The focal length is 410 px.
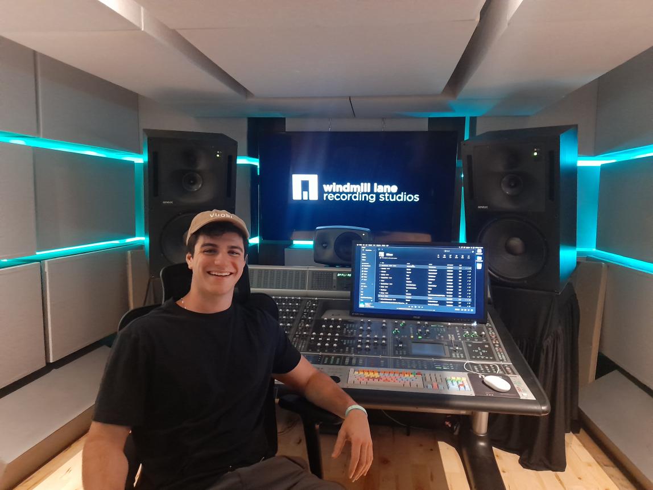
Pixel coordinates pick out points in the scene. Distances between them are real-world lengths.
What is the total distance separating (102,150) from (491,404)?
242cm

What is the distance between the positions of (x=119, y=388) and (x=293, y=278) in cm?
105

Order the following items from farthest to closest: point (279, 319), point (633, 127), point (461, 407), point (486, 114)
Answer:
point (486, 114), point (633, 127), point (279, 319), point (461, 407)

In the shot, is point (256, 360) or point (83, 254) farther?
point (83, 254)

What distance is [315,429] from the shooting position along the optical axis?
1209 mm

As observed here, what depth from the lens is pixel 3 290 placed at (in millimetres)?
1820

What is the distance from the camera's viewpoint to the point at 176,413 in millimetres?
1080

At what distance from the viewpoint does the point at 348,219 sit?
8.47 feet

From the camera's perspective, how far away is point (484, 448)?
157cm

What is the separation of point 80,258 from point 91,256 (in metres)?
0.08

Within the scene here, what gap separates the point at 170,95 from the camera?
2178 mm

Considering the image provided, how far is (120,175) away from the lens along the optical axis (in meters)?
2.60

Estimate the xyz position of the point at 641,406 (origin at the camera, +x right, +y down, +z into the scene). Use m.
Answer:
(1.47, 0.75, 1.89)

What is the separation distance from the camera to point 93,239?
238 centimetres

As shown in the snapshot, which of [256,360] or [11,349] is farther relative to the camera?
[11,349]

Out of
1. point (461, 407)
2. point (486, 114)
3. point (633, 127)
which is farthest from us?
point (486, 114)

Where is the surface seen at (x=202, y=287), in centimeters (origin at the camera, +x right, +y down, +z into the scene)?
(-35, 12, 114)

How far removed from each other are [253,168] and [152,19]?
1.31 m

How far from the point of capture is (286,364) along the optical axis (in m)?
1.27

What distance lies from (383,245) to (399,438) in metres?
1.10

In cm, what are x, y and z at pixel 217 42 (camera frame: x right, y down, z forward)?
(-40, -75, 150)

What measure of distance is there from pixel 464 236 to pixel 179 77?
189 centimetres

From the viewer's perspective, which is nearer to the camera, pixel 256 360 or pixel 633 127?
pixel 256 360
